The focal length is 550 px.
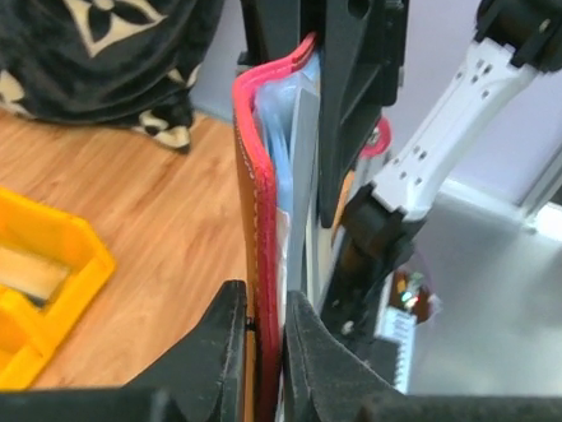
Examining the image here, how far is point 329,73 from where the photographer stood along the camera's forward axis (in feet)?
0.67

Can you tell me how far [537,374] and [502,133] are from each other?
37.1 centimetres

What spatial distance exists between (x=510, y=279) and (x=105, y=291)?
0.57 meters

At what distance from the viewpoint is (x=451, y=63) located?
2.755ft

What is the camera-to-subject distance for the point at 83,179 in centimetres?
73.8

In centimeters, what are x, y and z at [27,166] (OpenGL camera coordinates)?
(-34.0, 6.0, -73.1)

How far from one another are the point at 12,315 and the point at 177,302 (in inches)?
7.46

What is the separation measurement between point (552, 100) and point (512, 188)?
16.6 centimetres

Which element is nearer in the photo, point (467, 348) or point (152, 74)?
point (467, 348)

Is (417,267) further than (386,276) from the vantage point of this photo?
Yes

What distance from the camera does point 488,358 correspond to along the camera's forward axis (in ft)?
2.26

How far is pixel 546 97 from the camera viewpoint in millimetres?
812

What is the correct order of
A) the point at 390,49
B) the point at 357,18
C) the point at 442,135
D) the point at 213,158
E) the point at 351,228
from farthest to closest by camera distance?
the point at 213,158
the point at 351,228
the point at 442,135
the point at 390,49
the point at 357,18

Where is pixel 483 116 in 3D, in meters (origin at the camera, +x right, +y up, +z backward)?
(0.201, 0.093, -0.552)

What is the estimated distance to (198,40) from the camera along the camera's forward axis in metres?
0.80

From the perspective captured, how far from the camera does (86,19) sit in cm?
67.7

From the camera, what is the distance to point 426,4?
794mm

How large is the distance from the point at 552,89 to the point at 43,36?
70.3 cm

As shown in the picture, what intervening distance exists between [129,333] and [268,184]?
52.4cm

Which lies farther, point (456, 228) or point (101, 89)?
point (456, 228)

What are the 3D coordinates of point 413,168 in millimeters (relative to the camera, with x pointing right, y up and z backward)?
(141, 44, -589)

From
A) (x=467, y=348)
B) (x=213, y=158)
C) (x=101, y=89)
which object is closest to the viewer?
(x=467, y=348)

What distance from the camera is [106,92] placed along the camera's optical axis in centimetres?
76.5
